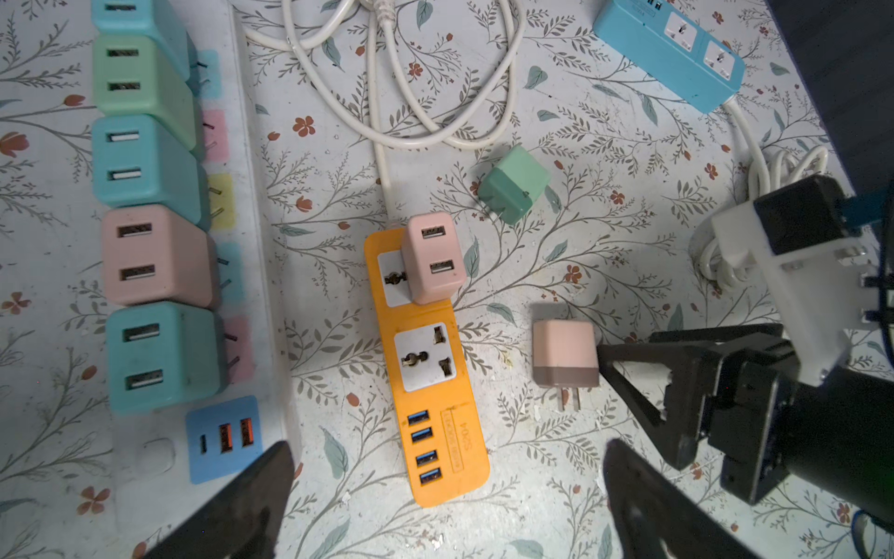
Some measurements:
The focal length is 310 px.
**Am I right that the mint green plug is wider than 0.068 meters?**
no

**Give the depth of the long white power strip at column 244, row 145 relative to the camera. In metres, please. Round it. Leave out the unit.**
0.20

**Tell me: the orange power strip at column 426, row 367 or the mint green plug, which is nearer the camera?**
orange power strip

